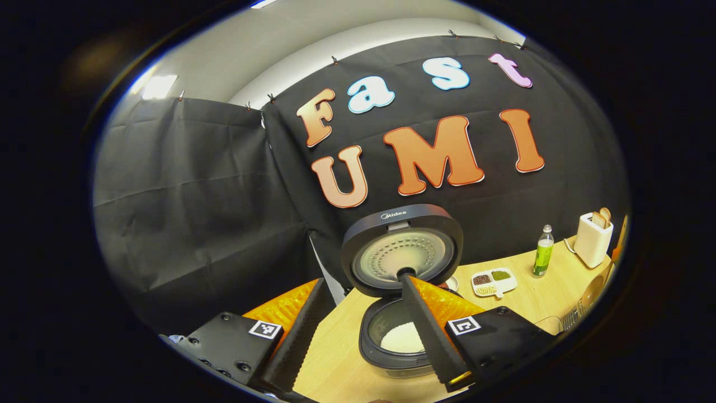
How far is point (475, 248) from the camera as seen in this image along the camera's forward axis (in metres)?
0.65

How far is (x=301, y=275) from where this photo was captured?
38.15 inches

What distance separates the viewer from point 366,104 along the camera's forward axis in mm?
742

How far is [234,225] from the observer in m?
0.68

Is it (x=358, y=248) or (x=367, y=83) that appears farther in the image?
(x=367, y=83)

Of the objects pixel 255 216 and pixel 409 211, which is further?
pixel 255 216

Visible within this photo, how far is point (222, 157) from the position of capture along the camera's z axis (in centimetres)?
69.5

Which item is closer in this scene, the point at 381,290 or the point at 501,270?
the point at 381,290

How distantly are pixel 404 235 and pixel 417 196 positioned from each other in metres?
0.48

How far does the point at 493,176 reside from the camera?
21.77 inches

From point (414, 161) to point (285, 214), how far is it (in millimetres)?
794

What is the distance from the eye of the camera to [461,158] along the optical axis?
0.59m

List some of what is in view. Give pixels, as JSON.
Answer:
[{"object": "metal mesh holder", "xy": [573, 319]}, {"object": "rice cooker", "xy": [391, 357]}]

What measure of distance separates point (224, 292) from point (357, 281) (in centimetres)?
63.6

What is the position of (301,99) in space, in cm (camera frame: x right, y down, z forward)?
(-35.8, -72.7, 89.1)

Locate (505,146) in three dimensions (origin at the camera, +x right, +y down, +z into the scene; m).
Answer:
(0.577, -0.253, 0.496)

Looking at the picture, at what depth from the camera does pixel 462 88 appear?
20.07 inches

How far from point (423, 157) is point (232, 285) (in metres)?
1.02
